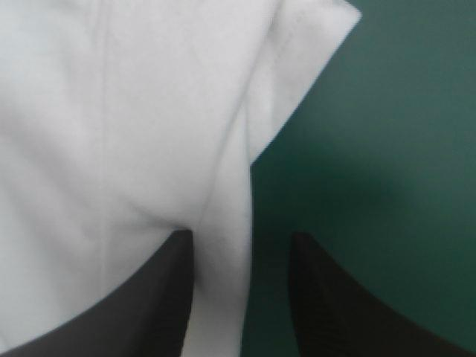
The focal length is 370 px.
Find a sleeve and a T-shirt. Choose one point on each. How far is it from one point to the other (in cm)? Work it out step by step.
Sleeve: at (308, 29), depth: about 11.2 cm
T-shirt: at (141, 105), depth: about 11.9 cm
Gap in the image plane: about 5.7 cm
Depth gap = 11.9 - 11.2 = 0.7 cm
Distance = sqrt(gap in the image plane^2 + depth gap^2) = sqrt(5.7^2 + 0.7^2) = 5.7 cm
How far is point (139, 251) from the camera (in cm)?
13.3
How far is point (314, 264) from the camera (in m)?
0.095
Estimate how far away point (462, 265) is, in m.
0.133
